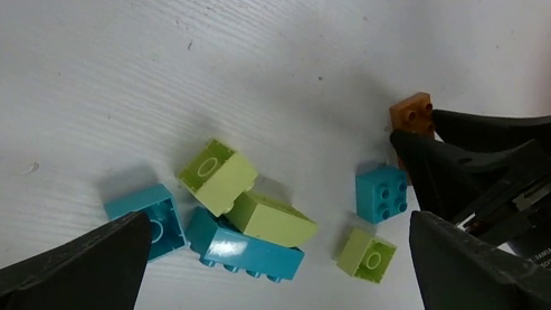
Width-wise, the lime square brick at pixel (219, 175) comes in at 3 cm.
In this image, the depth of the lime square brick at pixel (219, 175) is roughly 22 cm.
